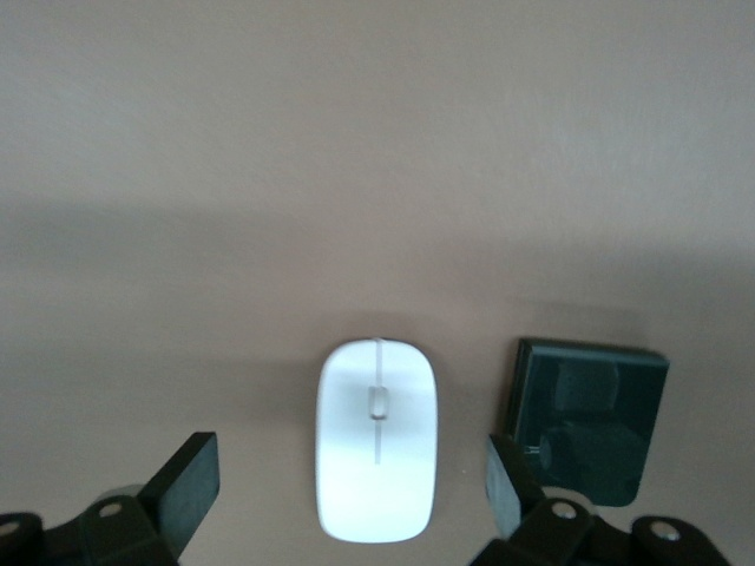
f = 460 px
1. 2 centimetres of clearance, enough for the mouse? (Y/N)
N.
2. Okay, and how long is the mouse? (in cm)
around 10.2 centimetres
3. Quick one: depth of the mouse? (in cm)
21.0 centimetres, roughly.
